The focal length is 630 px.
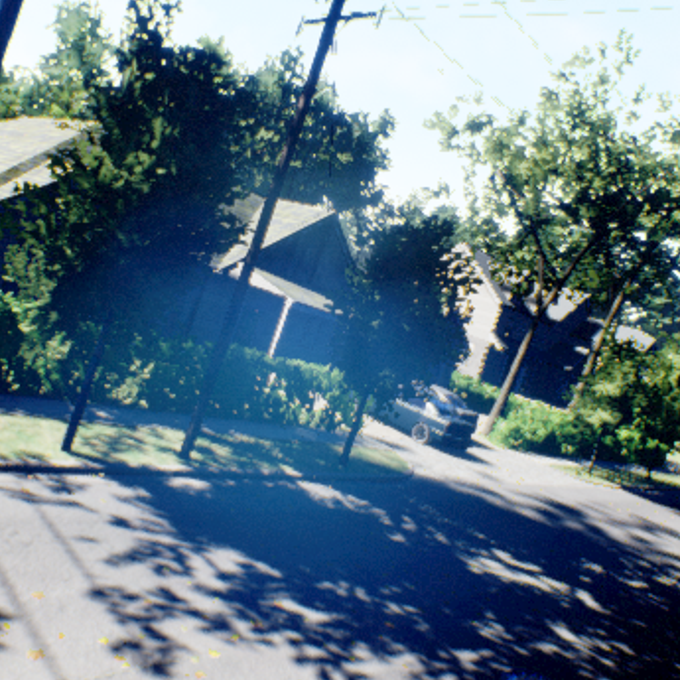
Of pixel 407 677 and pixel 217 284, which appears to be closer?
pixel 407 677

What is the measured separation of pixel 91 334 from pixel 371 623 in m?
8.07

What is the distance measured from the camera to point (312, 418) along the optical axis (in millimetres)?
18583

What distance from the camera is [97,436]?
38.3 ft

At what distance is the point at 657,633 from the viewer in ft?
40.3

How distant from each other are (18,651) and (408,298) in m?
9.83

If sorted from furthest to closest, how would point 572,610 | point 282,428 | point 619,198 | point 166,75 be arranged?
1. point 619,198
2. point 282,428
3. point 572,610
4. point 166,75

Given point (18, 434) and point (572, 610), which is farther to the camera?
point (572, 610)

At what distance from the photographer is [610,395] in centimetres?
2822

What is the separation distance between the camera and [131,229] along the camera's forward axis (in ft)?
30.1

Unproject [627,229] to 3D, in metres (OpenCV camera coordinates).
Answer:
(11.67, -4.60, 25.71)

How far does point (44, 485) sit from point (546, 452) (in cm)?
2590

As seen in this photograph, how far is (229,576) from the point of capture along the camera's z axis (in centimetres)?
862

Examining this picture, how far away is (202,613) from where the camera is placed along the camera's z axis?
24.8 ft

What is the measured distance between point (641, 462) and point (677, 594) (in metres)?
27.8

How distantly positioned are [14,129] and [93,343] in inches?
892

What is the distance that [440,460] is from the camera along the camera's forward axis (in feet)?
68.0

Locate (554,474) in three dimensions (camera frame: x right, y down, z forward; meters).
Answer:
(8.41, 5.11, 26.00)

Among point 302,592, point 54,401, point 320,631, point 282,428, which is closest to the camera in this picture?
point 320,631

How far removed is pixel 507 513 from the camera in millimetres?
17110

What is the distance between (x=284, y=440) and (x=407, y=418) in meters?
7.74

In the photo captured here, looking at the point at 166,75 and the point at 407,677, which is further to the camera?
the point at 166,75

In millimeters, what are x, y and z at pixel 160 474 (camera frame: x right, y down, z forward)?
(-3145, 2272, 11252)
